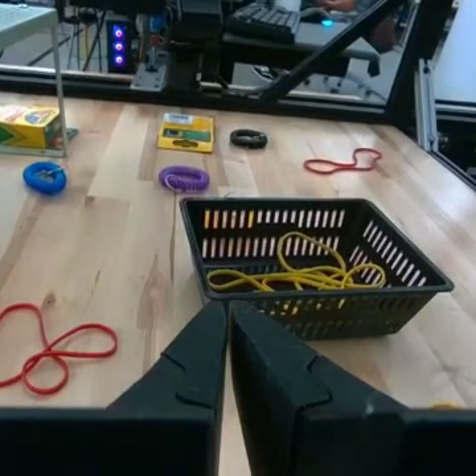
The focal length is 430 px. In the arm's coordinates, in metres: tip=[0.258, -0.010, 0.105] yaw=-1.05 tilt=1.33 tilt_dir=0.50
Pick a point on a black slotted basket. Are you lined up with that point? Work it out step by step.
Black slotted basket: at (236, 226)
Where the gripper would land if it went straight down: below the picture
Error right in the picture ≈ 0.034 m
Error up in the picture ≈ 0.205 m
Picture right, in the arm's axes = (cos(yaw), sin(yaw)) = (cos(-1.05), sin(-1.05)) = (0.498, -0.867)
Picture up, in the arm's axes = (-sin(yaw), cos(yaw)) = (0.867, 0.498)
Move = error right * picture right + error up * picture up = 0.034 * (0.498, -0.867) + 0.205 * (0.867, 0.498) = (0.195, 0.073) m
Target = tip + move = (0.258, -0.010) + (0.195, 0.073) = (0.453, 0.063) m
Length of the move = sqrt(0.195^2 + 0.073^2) = 0.208 m
Lined up (within 0.02 m)? 0.208 >= 0.02, so no
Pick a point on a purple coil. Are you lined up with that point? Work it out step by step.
Purple coil: at (183, 179)
Where the gripper would land if it went straight down: below the picture
Error right in the picture ≈ -0.008 m
Error up in the picture ≈ 0.344 m
Picture right, in the arm's axes = (cos(yaw), sin(yaw)) = (cos(-1.05), sin(-1.05)) = (0.498, -0.867)
Picture up, in the arm's axes = (-sin(yaw), cos(yaw)) = (0.867, 0.498)
Move = error right * picture right + error up * picture up = -0.008 * (0.498, -0.867) + 0.344 * (0.867, 0.498) = (0.294, 0.178) m
Target = tip + move = (0.258, -0.010) + (0.294, 0.178) = (0.552, 0.168) m
Length of the move = sqrt(0.294^2 + 0.178^2) = 0.344 m
Lined up (within 0.02 m)? 0.344 >= 0.02, so no
